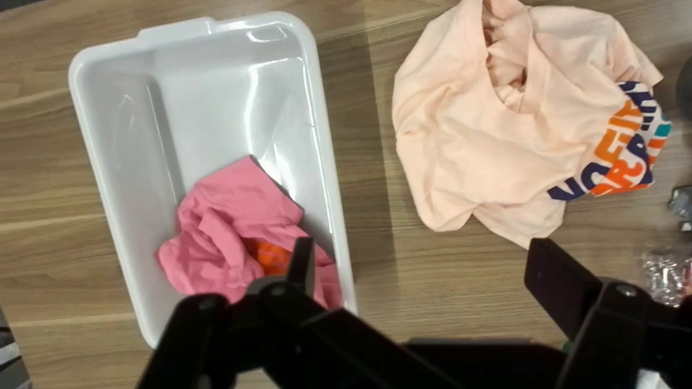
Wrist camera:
Pixel <569, 57> and pixel <621, 339>: distance? Answer in cm. Leave out the unit.
Answer: 34.9
please estimate depth for pixel <334, 95>
Answer in cm. Leave out the unit.
Answer: 47.3
More than 20 cm between the camera and pixel <550, 187>?
Answer: yep
Give me the range from the camera to pixel <569, 57>. Answer in cm. Leave out the unit.
Answer: 36.4
pixel <567, 367> vs pixel <356, 114>, which is further away
Answer: pixel <356, 114>
